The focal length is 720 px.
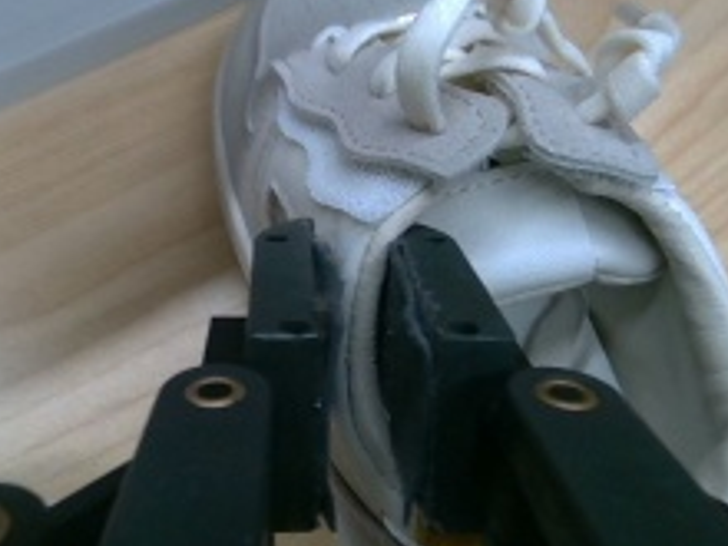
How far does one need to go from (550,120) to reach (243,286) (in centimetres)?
9.3

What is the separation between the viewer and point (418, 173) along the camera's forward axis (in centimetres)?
9.4

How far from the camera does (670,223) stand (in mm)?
96

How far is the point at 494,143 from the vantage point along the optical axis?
0.094 metres

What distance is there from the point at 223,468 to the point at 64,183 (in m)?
0.132

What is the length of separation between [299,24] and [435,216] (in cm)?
7.1

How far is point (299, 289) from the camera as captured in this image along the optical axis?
85mm

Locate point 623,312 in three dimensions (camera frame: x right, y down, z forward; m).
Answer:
(0.040, 0.006, 0.119)

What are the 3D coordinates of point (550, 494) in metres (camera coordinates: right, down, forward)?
(0.015, 0.019, 0.064)

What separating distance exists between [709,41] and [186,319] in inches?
6.51

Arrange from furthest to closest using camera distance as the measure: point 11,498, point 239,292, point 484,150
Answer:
point 239,292 → point 484,150 → point 11,498

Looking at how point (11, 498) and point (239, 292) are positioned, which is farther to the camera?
point (239, 292)

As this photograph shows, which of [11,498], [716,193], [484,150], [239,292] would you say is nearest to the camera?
[11,498]

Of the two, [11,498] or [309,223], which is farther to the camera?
[309,223]

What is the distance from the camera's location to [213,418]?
6.7 cm

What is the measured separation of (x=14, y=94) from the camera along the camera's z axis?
0.174m

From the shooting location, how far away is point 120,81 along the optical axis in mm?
182

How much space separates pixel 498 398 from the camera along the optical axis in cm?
7.6

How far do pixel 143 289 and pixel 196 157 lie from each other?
37 millimetres

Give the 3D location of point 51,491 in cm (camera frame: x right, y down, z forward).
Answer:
(-6.6, 4.6, 14.7)

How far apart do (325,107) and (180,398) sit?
0.185 ft

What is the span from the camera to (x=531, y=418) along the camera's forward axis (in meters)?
0.070
